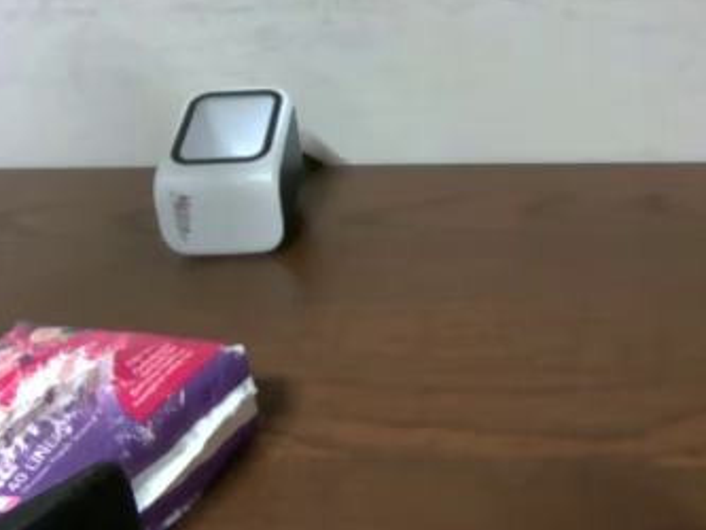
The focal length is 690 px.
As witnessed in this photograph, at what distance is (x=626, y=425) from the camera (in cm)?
31.3

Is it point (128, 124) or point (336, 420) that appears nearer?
point (336, 420)

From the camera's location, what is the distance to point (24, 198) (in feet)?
2.126

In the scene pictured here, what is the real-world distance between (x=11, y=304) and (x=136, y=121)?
225mm

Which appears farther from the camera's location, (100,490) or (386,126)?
(386,126)

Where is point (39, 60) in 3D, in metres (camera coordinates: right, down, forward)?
(-0.267, -0.177, 0.646)

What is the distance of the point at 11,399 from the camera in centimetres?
30.7

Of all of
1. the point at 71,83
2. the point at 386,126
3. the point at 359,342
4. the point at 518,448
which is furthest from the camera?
the point at 71,83

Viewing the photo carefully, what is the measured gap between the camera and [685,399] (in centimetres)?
32.0

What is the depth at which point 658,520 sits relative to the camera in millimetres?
267

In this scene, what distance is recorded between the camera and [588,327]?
381 millimetres

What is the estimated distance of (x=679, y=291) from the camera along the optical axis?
39.5 cm

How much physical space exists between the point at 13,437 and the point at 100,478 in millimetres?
211

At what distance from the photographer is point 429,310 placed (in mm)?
419

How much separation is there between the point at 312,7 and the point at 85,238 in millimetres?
251

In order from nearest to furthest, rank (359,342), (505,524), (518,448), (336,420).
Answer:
(505,524) → (518,448) → (336,420) → (359,342)

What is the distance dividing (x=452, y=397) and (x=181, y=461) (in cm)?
13.4

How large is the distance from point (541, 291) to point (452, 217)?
12.0cm

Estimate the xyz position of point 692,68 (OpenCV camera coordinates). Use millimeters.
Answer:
(269, -157, 510)

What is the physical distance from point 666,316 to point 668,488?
12.8 cm

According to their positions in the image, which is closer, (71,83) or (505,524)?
(505,524)

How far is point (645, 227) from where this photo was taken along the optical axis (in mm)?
465

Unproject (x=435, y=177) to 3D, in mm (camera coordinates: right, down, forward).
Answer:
(72, -75, 583)
